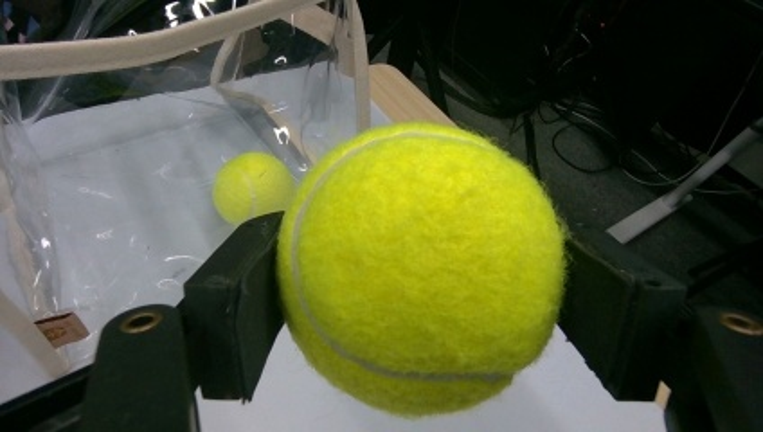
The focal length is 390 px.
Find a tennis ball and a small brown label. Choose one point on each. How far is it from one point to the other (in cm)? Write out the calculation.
Tennis ball: at (421, 233), depth ≈ 7.0 cm
Small brown label: at (62, 328), depth ≈ 22.9 cm
Difference in the image plane ≈ 20.6 cm
Depth difference = 22.9 − 7.0 = 15.9 cm
Straight-line distance = √(difference in the image plane² + depth difference²) = √(20.6² + 15.9²) = 26.0 cm
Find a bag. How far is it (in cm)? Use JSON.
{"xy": [134, 108], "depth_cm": 40.7}
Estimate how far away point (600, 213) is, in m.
1.355
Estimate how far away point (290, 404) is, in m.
0.266
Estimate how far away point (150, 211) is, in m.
0.339
